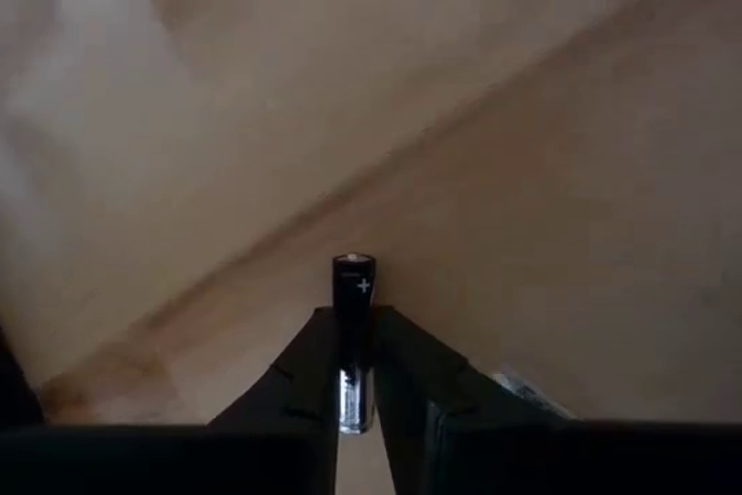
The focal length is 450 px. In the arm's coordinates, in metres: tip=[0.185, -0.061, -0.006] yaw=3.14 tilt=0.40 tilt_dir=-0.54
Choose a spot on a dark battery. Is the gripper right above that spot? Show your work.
Dark battery: at (353, 281)
Where the gripper would land: (353, 322)
Gap right in the image: about 0.002 m
Gap up in the image: about 0.013 m
Image right, in the arm's axes = (cos(yaw), sin(yaw)) = (cos(3.14), sin(3.14)) = (-1.000, 0.002)
Image up, in the arm's axes = (-sin(yaw), cos(yaw)) = (-0.002, -1.000)
Move = gap right * image right + gap up * image up = 0.002 * (-1.000, 0.002) + 0.013 * (-0.002, -1.000) = (-0.002, -0.013) m
Goal = tip + move = (0.185, -0.061) + (-0.002, -0.013) = (0.183, -0.074) m
Distance to move = sqrt((-0.002)^2 + (-0.013)^2) = 0.013 m
Lined up (within 0.02 m)? 0.013 < 0.02, so yes
